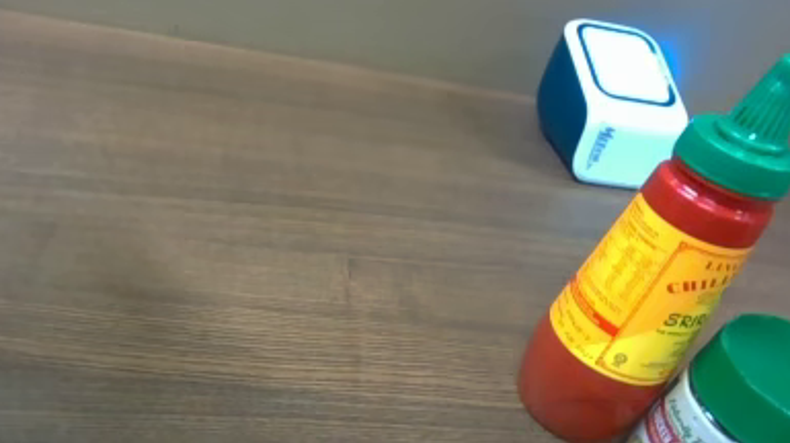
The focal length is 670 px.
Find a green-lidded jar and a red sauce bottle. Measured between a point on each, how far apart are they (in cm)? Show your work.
Green-lidded jar: at (774, 415), depth: about 24.0 cm
Red sauce bottle: at (618, 329), depth: about 27.4 cm
Gap across the image: about 5.1 cm
Depth gap = 27.4 - 24.0 = 3.4 cm
Total distance = sqrt(gap across the image^2 + depth gap^2) = sqrt(5.1^2 + 3.4^2) = 6.1 cm
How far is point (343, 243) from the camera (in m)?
0.403
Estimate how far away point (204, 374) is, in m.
0.309
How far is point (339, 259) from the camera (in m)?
0.391
